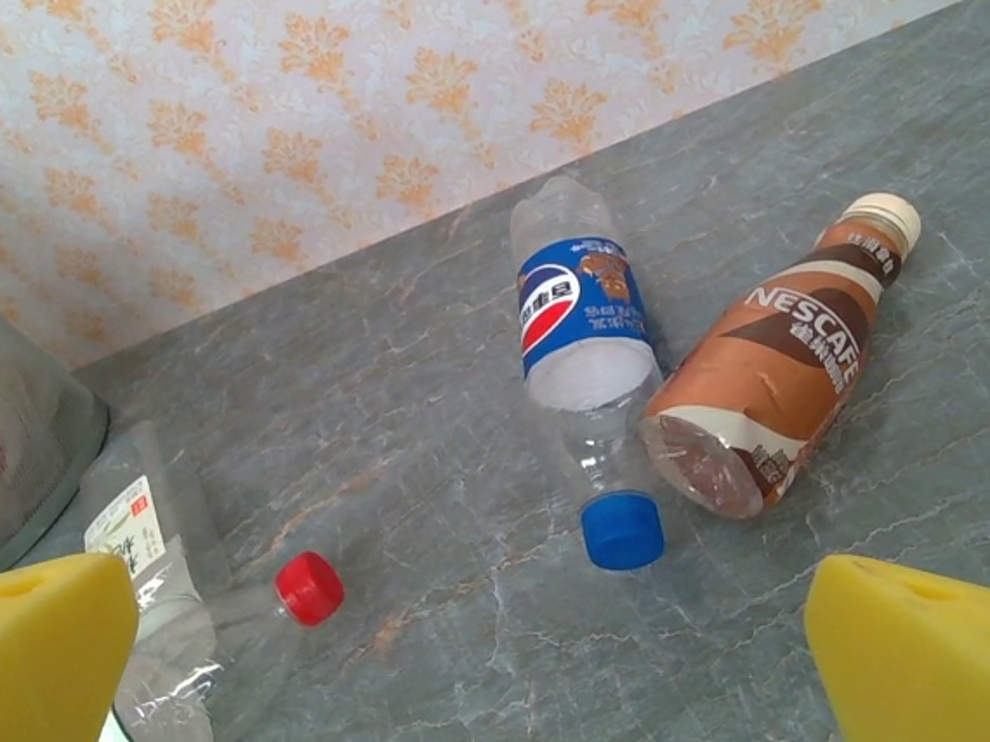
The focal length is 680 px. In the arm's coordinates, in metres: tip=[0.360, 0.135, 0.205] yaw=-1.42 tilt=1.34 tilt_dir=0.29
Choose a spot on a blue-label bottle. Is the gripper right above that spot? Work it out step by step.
Blue-label bottle: at (584, 329)
Spot straight below the gripper: below the image
Offset right in the image ≈ -0.015 m
Offset up in the image ≈ 0.189 m
Image right, in the arm's axes = (cos(yaw), sin(yaw)) = (cos(-1.42), sin(-1.42)) = (0.150, -0.989)
Image up, in the arm's axes = (-sin(yaw), cos(yaw)) = (0.989, 0.150)
Move = offset right * image right + offset up * image up = -0.015 * (0.150, -0.989) + 0.189 * (0.989, 0.150) = (0.185, 0.043) m
New position = tip + move = (0.360, 0.135) + (0.185, 0.043) = (0.545, 0.178) m
Distance to move = sqrt(0.185^2 + 0.043^2) = 0.190 m
Lined up (within 0.02 m)? 0.190 >= 0.02, so no
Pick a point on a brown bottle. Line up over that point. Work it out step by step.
Brown bottle: at (777, 379)
Spot straight below the gripper: below the image
Offset right in the image ≈ 0.052 m
Offset up in the image ≈ 0.124 m
Image right, in the arm's axes = (cos(yaw), sin(yaw)) = (cos(-1.42), sin(-1.42)) = (0.150, -0.989)
Image up, in the arm's axes = (-sin(yaw), cos(yaw)) = (0.989, 0.150)
Move = offset right * image right + offset up * image up = 0.052 * (0.150, -0.989) + 0.124 * (0.989, 0.150) = (0.130, -0.033) m
New position = tip + move = (0.360, 0.135) + (0.130, -0.033) = (0.490, 0.102) m
Distance to move = sqrt(0.130^2 + (-0.033)^2) = 0.134 m
Lined up to begin with (within 0.02 m)? 0.134 >= 0.02, so no
